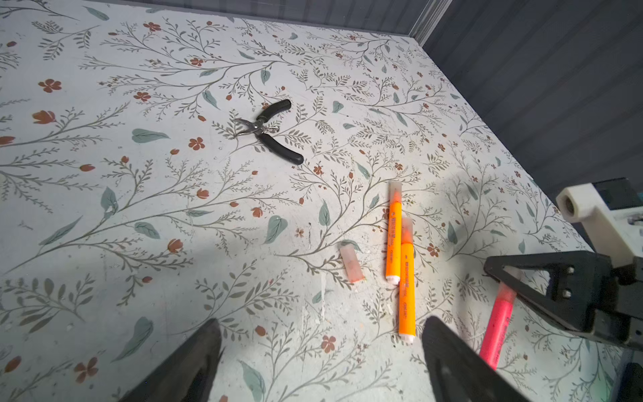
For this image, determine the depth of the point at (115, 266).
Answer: around 17.9 cm
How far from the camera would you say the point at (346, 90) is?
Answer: around 39.6 cm
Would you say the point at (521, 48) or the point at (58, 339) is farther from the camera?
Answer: the point at (521, 48)
